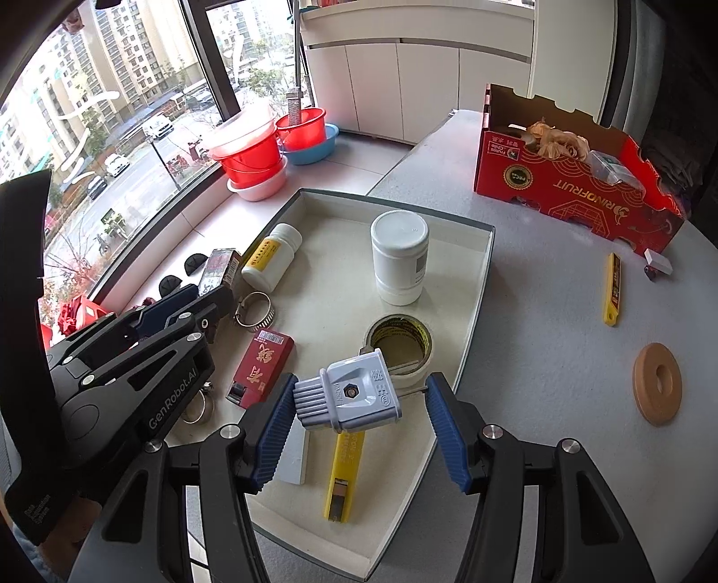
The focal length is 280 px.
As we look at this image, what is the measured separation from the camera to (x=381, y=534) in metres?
0.142

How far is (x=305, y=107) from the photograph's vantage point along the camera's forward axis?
1.367 m

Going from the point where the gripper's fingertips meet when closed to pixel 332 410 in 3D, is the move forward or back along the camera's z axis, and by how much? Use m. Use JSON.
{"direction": "back", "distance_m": 0.028}

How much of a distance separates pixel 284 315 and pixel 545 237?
28.3cm

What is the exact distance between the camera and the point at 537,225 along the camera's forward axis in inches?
10.24

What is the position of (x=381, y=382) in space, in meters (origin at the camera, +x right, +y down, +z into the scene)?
(0.007, 0.030, 0.106)

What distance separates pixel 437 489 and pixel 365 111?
1553 millimetres

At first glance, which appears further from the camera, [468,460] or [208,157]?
[208,157]

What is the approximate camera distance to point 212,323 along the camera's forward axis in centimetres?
13.9

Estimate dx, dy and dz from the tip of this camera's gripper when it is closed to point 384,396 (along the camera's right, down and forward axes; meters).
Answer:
(0.007, -0.002, -0.026)

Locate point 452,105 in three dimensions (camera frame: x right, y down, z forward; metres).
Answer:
(0.384, -0.862, 0.906)

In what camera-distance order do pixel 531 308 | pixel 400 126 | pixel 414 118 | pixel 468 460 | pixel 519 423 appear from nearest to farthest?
pixel 468 460, pixel 519 423, pixel 531 308, pixel 414 118, pixel 400 126

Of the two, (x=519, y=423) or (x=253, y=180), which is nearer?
(x=519, y=423)

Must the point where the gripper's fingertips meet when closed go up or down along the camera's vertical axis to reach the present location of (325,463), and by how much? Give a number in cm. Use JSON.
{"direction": "down", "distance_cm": 7.3}

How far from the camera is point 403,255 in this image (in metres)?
0.172

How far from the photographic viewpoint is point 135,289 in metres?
1.059

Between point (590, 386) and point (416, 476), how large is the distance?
0.539 ft

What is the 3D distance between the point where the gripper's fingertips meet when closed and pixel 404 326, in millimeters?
76

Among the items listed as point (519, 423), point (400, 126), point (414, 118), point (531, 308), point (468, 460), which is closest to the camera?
point (468, 460)

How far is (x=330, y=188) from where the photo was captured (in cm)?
119.5

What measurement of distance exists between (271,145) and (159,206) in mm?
676

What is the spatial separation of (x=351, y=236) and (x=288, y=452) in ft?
0.672

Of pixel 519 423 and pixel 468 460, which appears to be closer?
pixel 468 460

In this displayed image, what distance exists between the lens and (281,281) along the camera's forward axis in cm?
25.3

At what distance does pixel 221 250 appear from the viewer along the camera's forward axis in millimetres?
175

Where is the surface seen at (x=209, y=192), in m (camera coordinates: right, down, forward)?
(-0.801, -0.600, 1.199)

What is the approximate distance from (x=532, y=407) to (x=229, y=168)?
1354 millimetres
